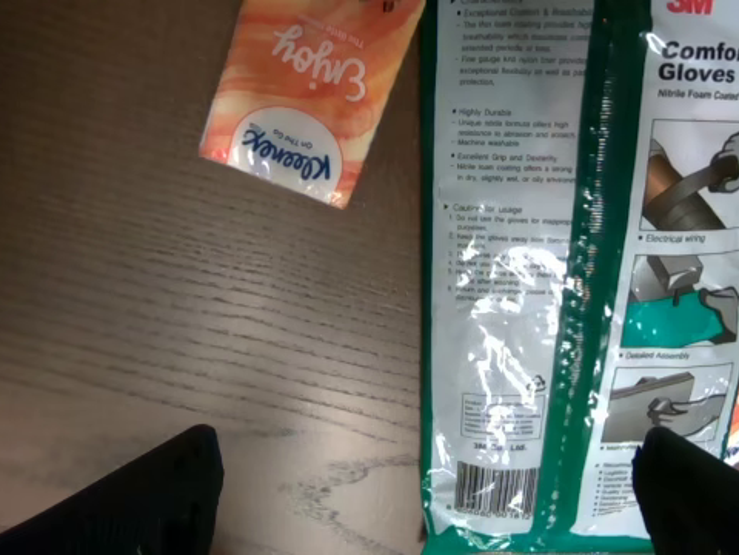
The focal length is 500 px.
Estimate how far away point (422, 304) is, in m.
0.217
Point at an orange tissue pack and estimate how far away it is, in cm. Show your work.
Location: (319, 48)
Edges: (231, 48), (384, 105)
Size in the image = √((384 - 231)² + (105 - 48)²) = 163 px
Real size ≈ 5.0 cm
Distance = focal length × real size / size in the image = 500 × 5.0 / 163 = 15.3 cm
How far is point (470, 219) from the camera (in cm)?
18.4
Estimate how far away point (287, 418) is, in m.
0.223
